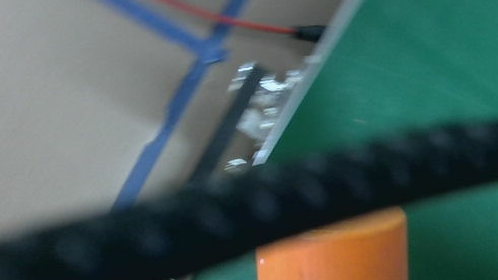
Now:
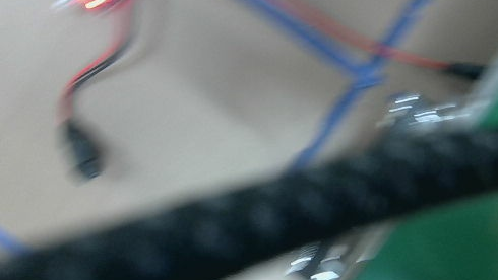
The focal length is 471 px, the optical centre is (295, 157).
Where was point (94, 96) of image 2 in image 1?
out of view
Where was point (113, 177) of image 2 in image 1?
out of view
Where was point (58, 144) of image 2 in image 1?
out of view
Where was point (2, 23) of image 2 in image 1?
out of view
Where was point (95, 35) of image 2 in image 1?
out of view
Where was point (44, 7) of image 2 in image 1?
out of view
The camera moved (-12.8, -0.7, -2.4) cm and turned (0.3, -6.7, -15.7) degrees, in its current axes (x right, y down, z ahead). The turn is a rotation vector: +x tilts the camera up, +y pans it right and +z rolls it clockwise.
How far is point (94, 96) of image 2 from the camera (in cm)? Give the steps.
Match in image 1: out of view, so can't triangulate
Estimated depth ~ 31.6 cm
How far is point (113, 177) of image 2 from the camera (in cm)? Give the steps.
Match in image 1: out of view, so can't triangulate
Estimated depth ~ 32.5 cm
